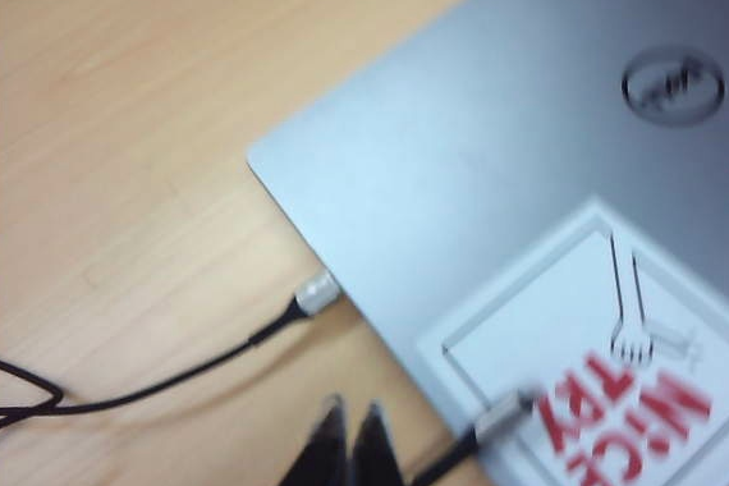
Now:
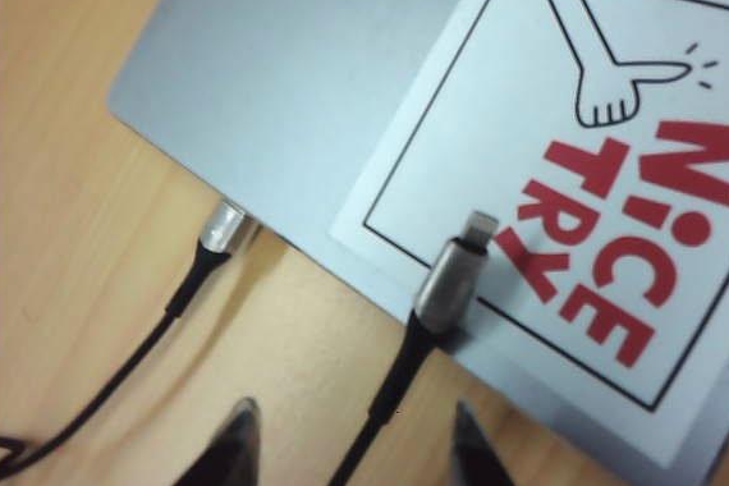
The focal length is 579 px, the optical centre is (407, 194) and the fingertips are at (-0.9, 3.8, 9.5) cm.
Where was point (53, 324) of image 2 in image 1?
[115, 297]
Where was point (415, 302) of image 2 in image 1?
[473, 424]
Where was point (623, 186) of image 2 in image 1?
[626, 401]
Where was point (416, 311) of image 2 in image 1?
[475, 433]
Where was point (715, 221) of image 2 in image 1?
[672, 447]
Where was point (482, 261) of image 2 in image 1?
[526, 415]
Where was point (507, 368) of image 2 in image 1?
out of view
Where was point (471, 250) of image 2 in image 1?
[527, 408]
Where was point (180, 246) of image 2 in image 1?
[261, 284]
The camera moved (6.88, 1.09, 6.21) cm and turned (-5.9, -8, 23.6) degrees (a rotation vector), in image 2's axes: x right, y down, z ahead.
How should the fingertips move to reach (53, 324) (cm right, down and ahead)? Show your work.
Match in image 1: (115, 297)
Lens distortion: small
Corrected for the turn = (115, 297) rotated by (5.9, 8, -23.6) degrees = (261, 319)
Shift in x = 261 - 53 = 208 px
Pixels from centre = 261 - 407 = -146 px
Depth = (focal length * move right - pixels from centre * move ahead) / shift = (579 * 6.88 - (-146) * 6.21) / 208 = (3983.52 - (-906.66)) / 208 = 4890.18 / 208 = 23.5 cm
Right of the camera = (x - centre x) * depth / focal length = (53 - 407) * 23.5 / 579 = -14.4 cm
Down from the camera = (y - centre y) * depth / focal length = (324 - 194) * 23.5 / 579 = 5.3 cm
Offset = (right, down, depth) - fingertips = (-14.4, 5.3, 23.5) - (-0.9, 3.8, 9.5) = (-13.5, 1.5, 14.0) cm
Is that point where the fingertips would close? no
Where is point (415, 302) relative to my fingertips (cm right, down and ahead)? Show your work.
Match in image 1: (473, 424)
Lens distortion: small
Corrected for the turn = (473, 424) rotated by (5.9, 8, -23.6) degrees = (627, 304)
Shift in x = 627 - 415 = 212 px
Pixels from centre = 627 - 407 = 220 px
Depth = (focal length * move right - pixels from centre * move ahead) / shift = (579 * 6.88 - 220 * 6.21) / 212 = (3983.52 - 1366.2) / 212 = 2617.32 / 212 = 12.3 cm
Right of the camera = (x - centre x) * depth / focal length = (415 - 407) * 12.3 / 579 = 0.2 cm
Down from the camera = (y - centre y) * depth / focal length = (302 - 194) * 12.3 / 579 = 2.3 cm
Offset = (right, down, depth) - fingertips = (0.2, 2.3, 12.3) - (-0.9, 3.8, 9.5) = (1.1, -1.5, 2.8) cm
Is that point where the fingertips would close? no
